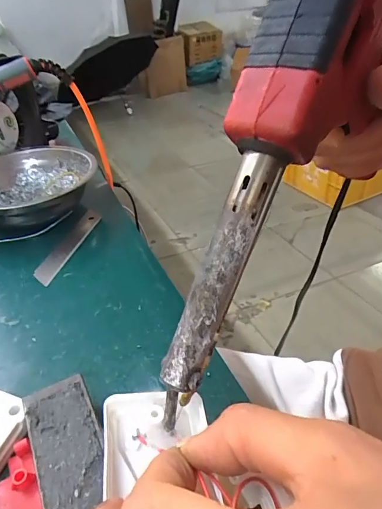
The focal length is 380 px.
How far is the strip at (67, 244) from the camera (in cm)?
30.8
